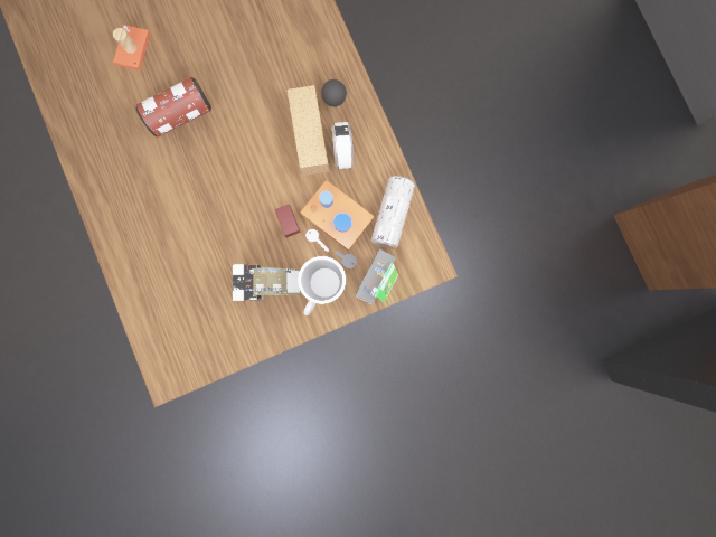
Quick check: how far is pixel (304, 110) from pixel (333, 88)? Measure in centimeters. 7.0
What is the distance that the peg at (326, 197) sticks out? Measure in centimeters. 3.1
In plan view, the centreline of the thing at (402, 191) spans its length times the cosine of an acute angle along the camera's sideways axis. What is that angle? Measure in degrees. 74
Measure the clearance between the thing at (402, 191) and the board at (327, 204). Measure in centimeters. 0.8
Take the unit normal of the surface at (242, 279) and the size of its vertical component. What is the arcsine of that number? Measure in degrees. 90
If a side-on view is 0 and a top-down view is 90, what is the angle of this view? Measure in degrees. 85
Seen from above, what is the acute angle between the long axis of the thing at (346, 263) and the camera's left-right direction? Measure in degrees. 37
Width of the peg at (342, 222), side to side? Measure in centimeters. 3.6
